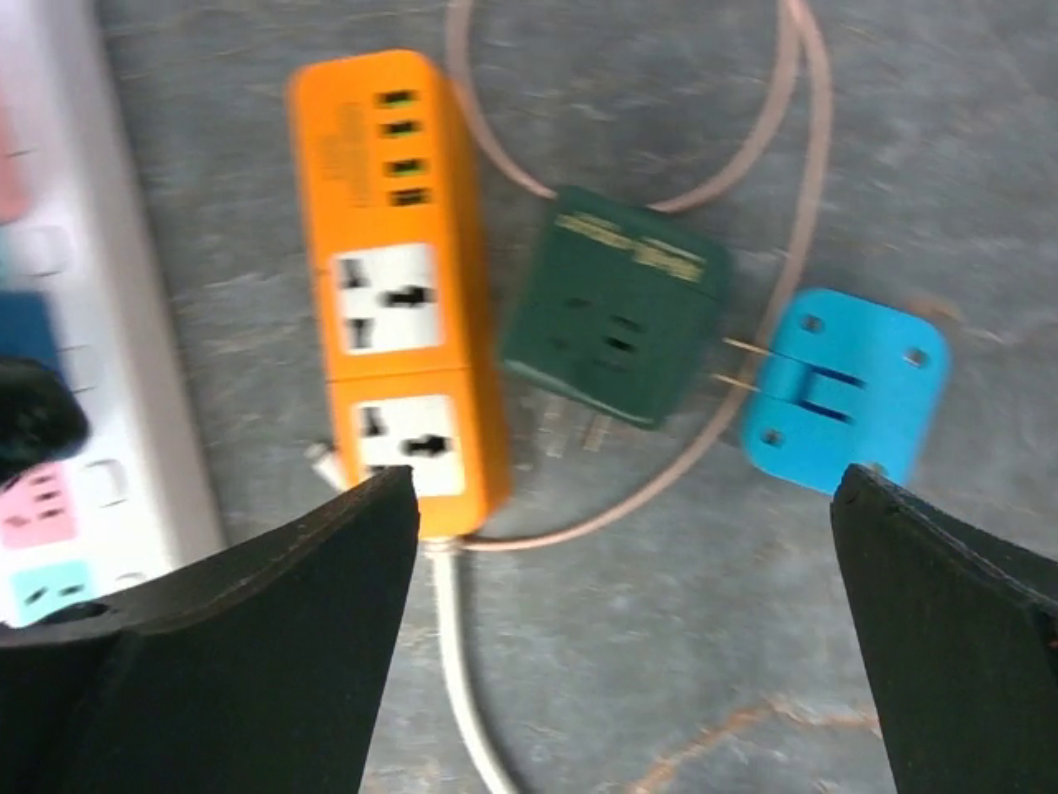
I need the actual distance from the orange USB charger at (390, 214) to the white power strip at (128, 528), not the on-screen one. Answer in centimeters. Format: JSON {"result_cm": 14.9}
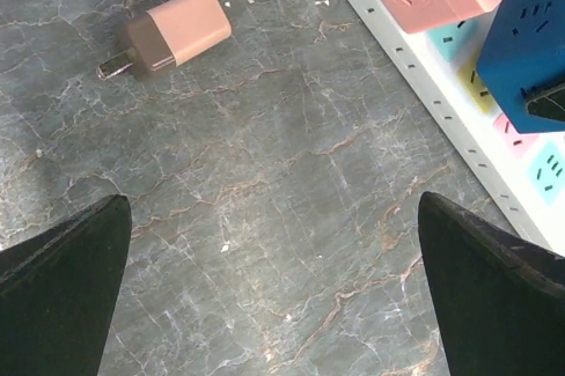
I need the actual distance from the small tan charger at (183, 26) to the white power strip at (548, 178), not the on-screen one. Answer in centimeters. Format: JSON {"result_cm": 25.6}
